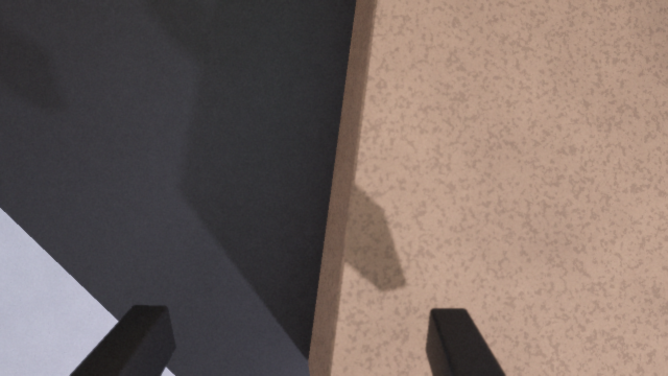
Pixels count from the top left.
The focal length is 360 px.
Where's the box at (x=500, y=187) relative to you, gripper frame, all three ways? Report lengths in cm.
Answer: right 6.3, then up 2.7, then forward 3.5
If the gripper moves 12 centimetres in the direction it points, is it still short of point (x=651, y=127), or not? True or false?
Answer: False
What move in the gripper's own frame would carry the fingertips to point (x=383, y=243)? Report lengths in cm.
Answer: right 2.4, then up 1.3, then forward 2.2
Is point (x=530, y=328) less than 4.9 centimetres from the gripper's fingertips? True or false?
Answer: False
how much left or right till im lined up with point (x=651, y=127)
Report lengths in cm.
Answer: right 12.0
